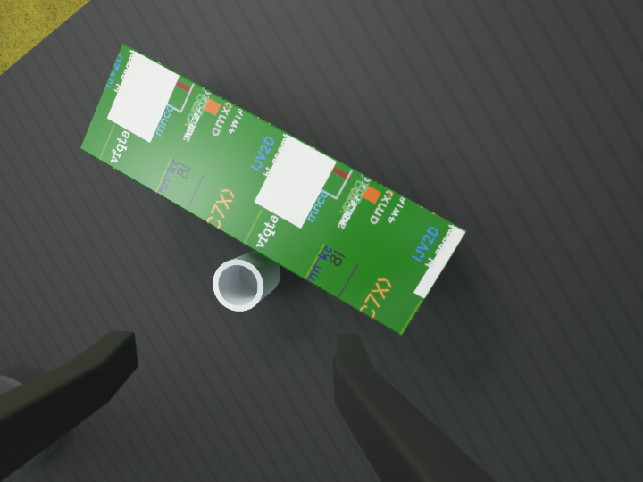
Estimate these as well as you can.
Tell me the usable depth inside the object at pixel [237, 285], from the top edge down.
approx. 38 millimetres
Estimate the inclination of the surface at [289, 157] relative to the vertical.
approx. 90 deg
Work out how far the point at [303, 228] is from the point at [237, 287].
approx. 104 millimetres
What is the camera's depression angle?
approx. 79 deg
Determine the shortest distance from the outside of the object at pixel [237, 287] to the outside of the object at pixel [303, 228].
approx. 20 millimetres
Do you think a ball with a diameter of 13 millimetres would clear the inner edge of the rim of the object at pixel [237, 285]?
yes
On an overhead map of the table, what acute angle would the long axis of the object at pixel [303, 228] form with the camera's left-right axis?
approx. 29 deg
